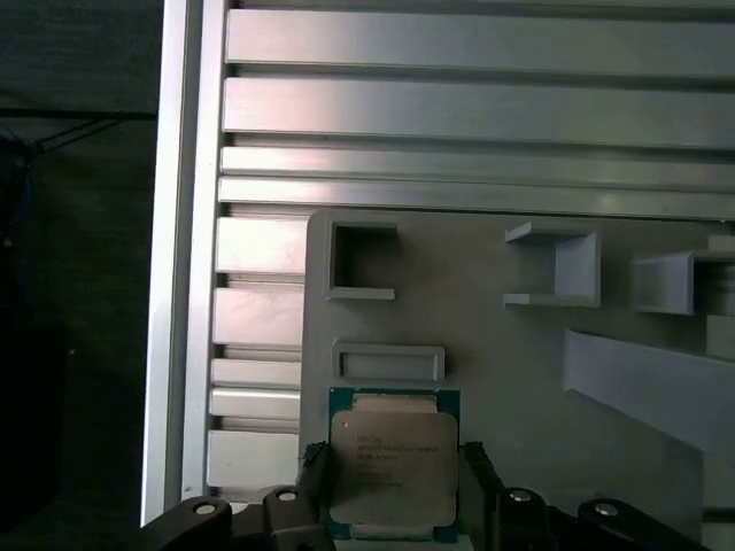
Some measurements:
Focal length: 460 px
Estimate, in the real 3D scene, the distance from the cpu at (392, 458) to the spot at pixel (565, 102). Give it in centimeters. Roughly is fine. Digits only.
21
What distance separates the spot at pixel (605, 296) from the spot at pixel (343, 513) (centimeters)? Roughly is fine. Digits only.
18
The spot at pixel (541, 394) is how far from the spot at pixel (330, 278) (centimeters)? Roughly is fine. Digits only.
13
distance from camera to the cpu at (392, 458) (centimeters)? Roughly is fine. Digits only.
15
